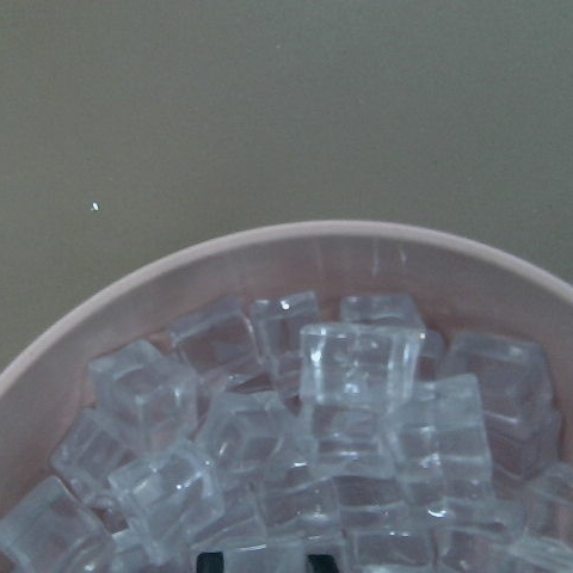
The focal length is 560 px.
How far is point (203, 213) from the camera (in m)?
0.227
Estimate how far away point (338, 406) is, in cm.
15.0
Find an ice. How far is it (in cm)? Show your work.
Location: (146, 390)
Opposite edges: (126, 347), (170, 443)
Span in pixels = sqrt((170 - 126)**2 + (443 - 347)**2) = 106 px
Real span ~ 2.9 cm
Depth = focal length * real span / span in pixels = 560 * 2.9 / 106 = 15.3 cm
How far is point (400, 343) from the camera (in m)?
0.148
